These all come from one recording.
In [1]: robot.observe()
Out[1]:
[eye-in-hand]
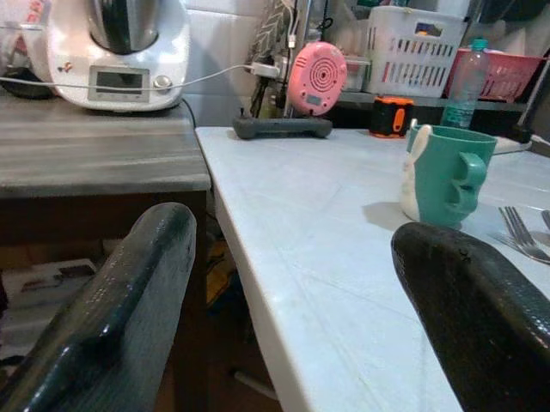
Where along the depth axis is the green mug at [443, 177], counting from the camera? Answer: Its depth is about 33.3 cm.
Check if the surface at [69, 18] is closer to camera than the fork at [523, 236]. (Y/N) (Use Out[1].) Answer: N
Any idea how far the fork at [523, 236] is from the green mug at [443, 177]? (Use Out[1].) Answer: That's roughly 10.8 cm.
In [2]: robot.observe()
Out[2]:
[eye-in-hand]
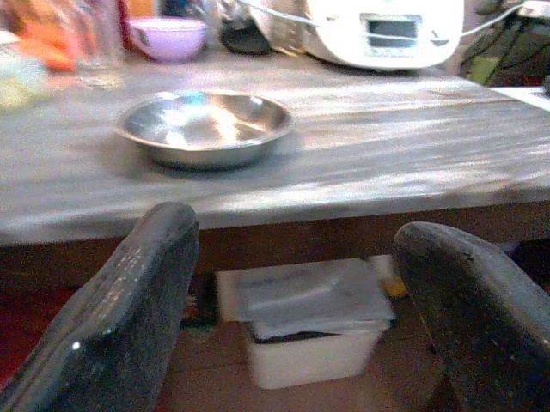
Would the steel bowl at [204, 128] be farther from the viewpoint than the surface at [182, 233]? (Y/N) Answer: Y
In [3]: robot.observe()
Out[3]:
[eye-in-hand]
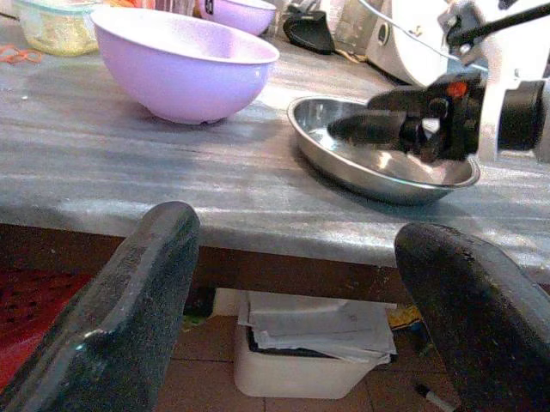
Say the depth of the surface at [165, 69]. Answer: It's about 23.4 cm away.
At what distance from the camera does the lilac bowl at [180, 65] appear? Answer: Its depth is about 23.1 cm.
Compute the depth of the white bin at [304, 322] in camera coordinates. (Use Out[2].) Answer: It's 75.0 cm away.
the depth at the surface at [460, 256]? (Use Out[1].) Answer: Close to 7.5 cm.
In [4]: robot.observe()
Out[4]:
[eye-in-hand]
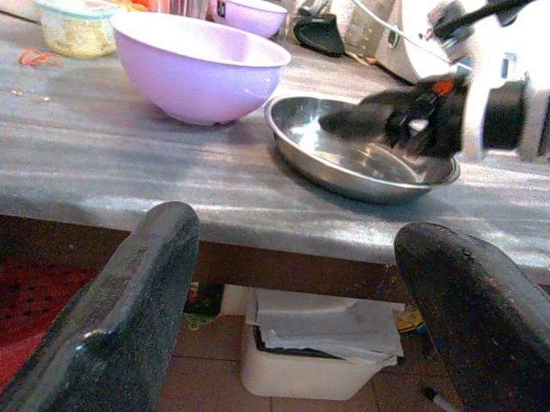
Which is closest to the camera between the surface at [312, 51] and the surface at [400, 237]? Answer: The surface at [400, 237] is nearer the lens.
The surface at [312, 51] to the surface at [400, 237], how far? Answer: Roughly 68.3 cm in a straight line.
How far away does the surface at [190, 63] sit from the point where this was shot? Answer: Approximately 23.8 cm.
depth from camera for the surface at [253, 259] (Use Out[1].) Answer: About 29.2 cm from the camera.
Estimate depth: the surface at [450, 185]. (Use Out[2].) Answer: Approximately 29.6 cm.
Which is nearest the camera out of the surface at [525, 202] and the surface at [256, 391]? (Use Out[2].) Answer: Should be the surface at [525, 202].
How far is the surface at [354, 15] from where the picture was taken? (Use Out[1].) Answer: It's about 90.5 cm away.
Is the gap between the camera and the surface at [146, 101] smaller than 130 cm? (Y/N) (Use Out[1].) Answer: Y
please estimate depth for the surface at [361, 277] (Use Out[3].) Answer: I'd say 23.4 cm.
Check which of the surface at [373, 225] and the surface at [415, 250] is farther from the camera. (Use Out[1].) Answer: The surface at [373, 225] is the more distant one.
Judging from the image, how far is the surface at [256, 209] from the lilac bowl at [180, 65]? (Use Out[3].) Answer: Straight line: 10.9 cm.
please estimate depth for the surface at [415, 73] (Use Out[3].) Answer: Maybe 56.8 cm.
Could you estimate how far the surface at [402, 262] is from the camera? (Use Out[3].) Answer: Somewhere near 10.2 cm.
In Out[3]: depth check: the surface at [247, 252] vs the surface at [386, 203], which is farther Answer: The surface at [386, 203] sits farther back.
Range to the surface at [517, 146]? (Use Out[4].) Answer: Its depth is about 22.3 cm.
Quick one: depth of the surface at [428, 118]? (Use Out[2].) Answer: About 44.7 cm from the camera.
